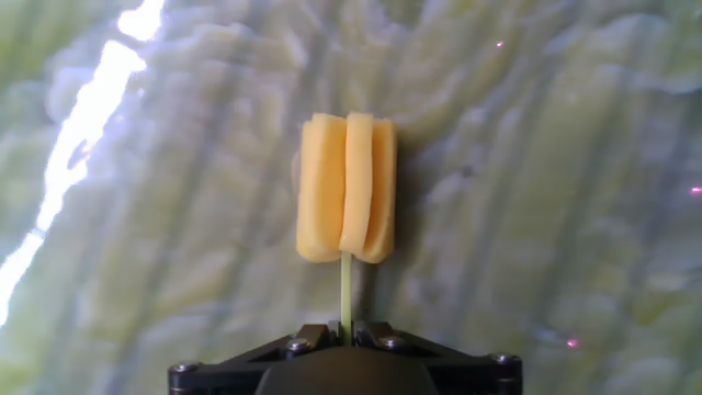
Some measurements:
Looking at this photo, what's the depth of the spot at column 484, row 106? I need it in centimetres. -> About 26.7cm.
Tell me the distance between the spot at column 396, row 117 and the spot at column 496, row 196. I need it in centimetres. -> About 6.8cm.
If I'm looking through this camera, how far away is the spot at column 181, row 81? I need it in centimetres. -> About 27.4cm.
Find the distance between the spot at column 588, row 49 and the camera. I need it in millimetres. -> About 266mm.
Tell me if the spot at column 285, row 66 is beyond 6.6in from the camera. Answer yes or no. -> Yes.
